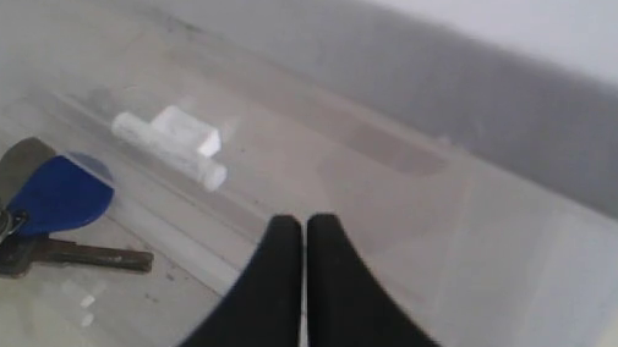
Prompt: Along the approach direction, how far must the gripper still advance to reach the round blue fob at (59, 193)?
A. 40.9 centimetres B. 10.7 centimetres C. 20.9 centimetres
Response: C

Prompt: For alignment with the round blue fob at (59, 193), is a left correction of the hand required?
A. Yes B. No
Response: A

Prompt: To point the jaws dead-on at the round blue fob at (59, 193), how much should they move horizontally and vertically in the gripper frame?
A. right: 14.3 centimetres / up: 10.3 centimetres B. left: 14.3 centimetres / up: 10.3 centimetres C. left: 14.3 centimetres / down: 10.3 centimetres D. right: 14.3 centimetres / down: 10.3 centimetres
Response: C

